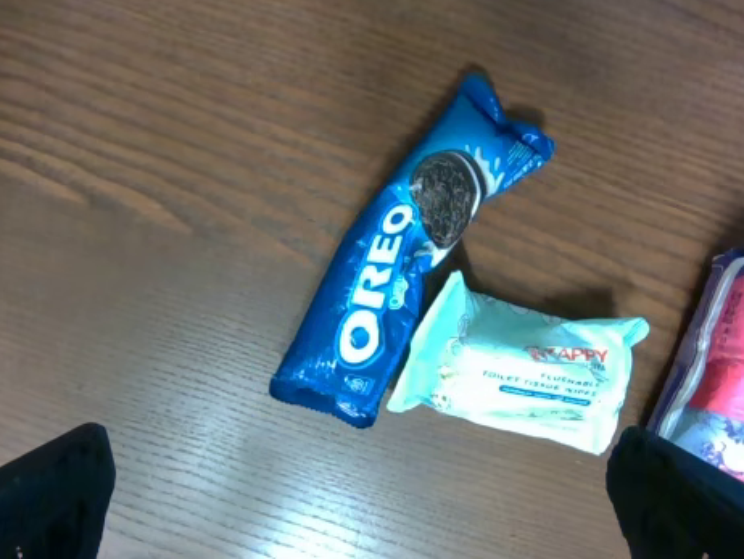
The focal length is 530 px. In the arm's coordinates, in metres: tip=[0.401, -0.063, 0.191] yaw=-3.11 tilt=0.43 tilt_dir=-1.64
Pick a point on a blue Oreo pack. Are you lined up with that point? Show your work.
Blue Oreo pack: at (480, 149)
Spot straight below the gripper: (341, 325)
Error right in the picture: about 0.068 m
Error up in the picture: about 0.090 m
Picture right, in the arm's axes = (cos(yaw), sin(yaw)) = (cos(-3.11), sin(-3.11)) = (-1.000, -0.032)
Picture up, in the arm's axes = (-sin(yaw), cos(yaw)) = (0.032, -1.000)
Move = error right * picture right + error up * picture up = 0.068 * (-1.000, -0.032) + 0.090 * (0.032, -1.000) = (-0.065, -0.092) m
Goal = tip + move = (0.401, -0.063) + (-0.065, -0.092) = (0.336, -0.155) m
Length of the move = sqrt((-0.065)^2 + (-0.092)^2) = 0.113 m
Lined up (within 0.02 m)? 0.113 >= 0.02, so no
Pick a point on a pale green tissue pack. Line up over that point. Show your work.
Pale green tissue pack: at (520, 371)
Spot straight below the gripper: (341, 325)
Error right in the picture: about 0.089 m
Error up in the picture: about -0.021 m
Picture right, in the arm's axes = (cos(yaw), sin(yaw)) = (cos(-3.11), sin(-3.11)) = (-1.000, -0.032)
Picture up, in the arm's axes = (-sin(yaw), cos(yaw)) = (0.032, -1.000)
Move = error right * picture right + error up * picture up = 0.089 * (-1.000, -0.032) + (-0.021) * (0.032, -1.000) = (-0.090, 0.018) m
Goal = tip + move = (0.401, -0.063) + (-0.090, 0.018) = (0.311, -0.045) m
Length of the move = sqrt((-0.090)^2 + 0.018^2) = 0.092 m
Lined up already (within 0.02 m)? 0.092 >= 0.02, so no
